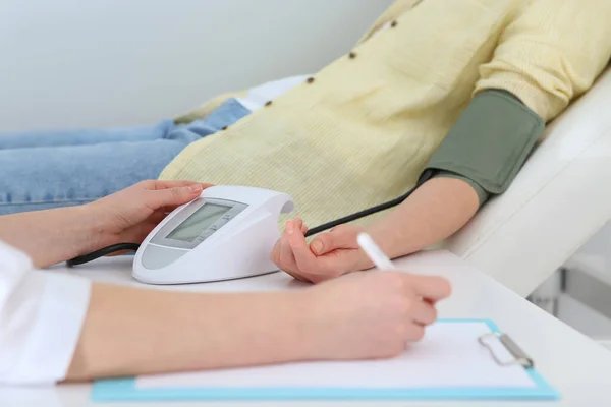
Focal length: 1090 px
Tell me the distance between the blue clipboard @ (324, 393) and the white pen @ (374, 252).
13.2 centimeters.
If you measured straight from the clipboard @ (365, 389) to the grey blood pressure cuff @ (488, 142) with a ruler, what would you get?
56.2 centimeters.
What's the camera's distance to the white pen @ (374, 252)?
80.5 centimeters.
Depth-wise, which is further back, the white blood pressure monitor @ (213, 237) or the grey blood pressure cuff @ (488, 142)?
The grey blood pressure cuff.
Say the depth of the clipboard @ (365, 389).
72.0 centimeters.
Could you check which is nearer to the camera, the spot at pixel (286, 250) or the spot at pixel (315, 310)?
The spot at pixel (315, 310).
